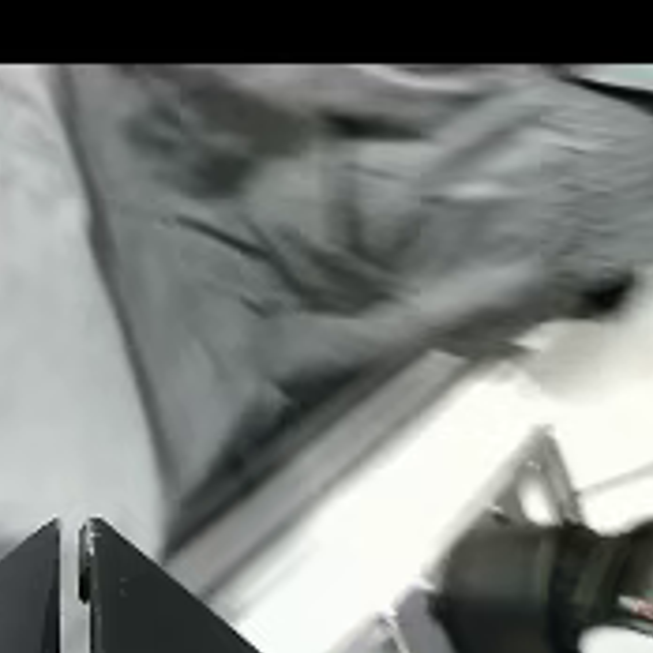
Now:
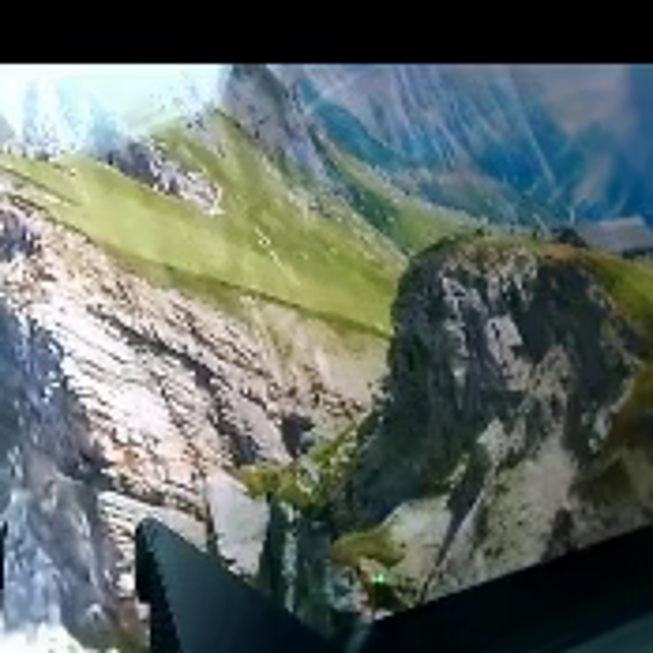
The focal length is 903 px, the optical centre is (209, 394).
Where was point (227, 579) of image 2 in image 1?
on the gripper
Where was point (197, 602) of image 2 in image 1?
on the gripper
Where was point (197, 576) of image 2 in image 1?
on the gripper
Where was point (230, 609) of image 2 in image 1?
on the gripper
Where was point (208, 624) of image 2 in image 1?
on the gripper
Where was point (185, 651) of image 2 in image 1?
on the gripper
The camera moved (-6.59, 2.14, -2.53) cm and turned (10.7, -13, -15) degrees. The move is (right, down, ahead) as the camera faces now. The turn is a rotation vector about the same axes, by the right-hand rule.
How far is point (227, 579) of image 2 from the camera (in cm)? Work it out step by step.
In image 1: it moves with the camera, so can't triangulate
Depth by eye ≈ 13.5 cm
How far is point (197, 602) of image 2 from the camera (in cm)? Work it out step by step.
In image 1: it moves with the camera, so can't triangulate
Depth by eye ≈ 12.4 cm
